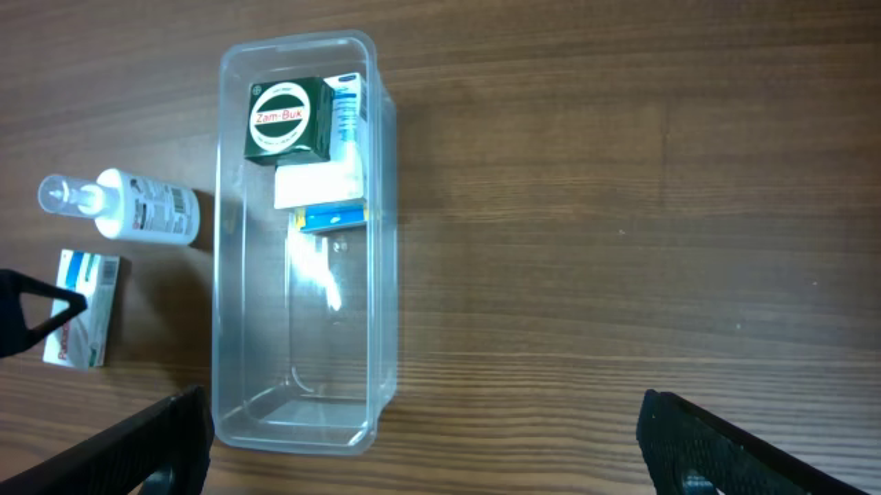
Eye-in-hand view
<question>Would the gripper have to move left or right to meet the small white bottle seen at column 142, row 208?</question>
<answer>left</answer>
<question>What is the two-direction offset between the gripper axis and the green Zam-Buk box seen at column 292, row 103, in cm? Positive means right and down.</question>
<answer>-11.3, -2.9</answer>
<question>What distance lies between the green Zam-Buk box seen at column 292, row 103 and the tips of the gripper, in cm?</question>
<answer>30.8</answer>
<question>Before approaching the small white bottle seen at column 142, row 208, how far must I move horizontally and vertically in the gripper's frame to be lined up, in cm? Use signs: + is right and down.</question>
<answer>-26.1, 6.1</answer>
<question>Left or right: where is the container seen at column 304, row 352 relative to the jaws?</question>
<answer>left</answer>
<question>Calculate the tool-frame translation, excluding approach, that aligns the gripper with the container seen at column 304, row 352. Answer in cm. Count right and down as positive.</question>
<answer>-13.0, 20.3</answer>
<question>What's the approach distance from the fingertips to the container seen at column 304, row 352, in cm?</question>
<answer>27.9</answer>
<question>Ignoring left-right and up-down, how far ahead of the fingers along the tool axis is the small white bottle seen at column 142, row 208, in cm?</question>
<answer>29.6</answer>
